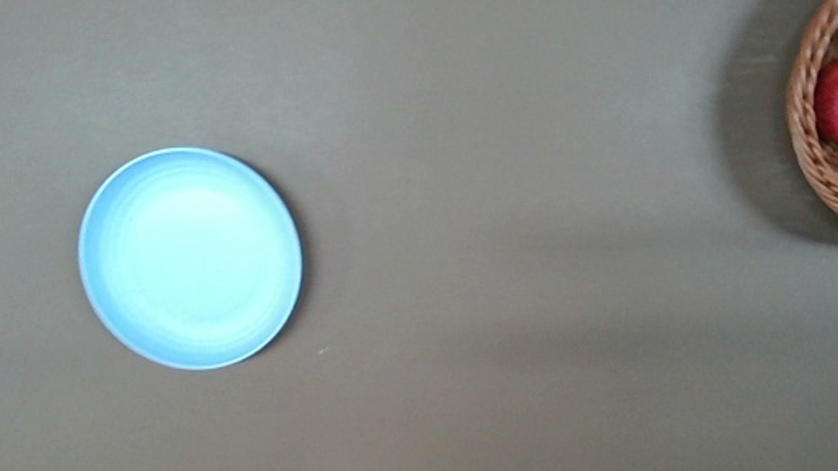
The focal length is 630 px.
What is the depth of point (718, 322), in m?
0.59
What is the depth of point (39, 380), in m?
0.62
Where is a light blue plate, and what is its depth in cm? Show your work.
Location: (190, 246)
Edges: (78, 259), (301, 259)
Span in the image = 301 - 78 = 223 px
Physical span ≈ 20.2 cm
Distance = focal length × physical span / span in the image = 630 × 20.2 / 223 = 57.1 cm
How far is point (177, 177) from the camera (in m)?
0.56
